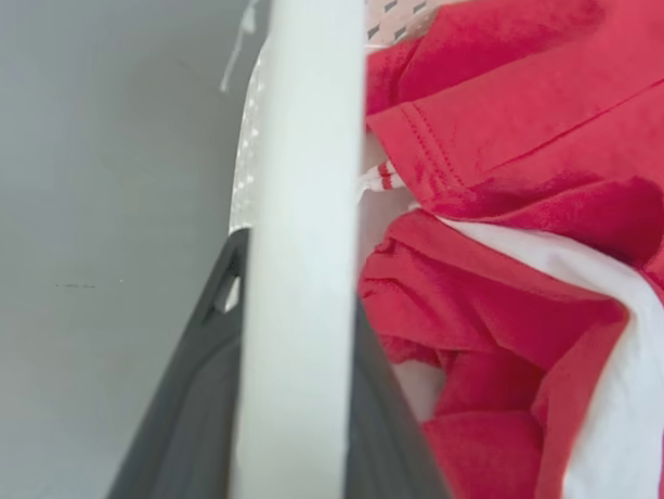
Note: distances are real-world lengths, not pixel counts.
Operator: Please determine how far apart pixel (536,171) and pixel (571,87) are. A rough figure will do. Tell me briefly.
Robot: About 3 cm apart.
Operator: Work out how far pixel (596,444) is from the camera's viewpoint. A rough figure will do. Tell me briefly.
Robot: That's 14 cm.
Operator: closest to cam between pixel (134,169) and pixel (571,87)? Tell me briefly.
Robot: pixel (571,87)
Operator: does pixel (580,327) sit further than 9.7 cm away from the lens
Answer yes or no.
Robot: yes
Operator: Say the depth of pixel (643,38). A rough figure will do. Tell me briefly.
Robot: Close to 17 cm.
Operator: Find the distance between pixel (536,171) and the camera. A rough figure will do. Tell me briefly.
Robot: Approximately 16 cm.
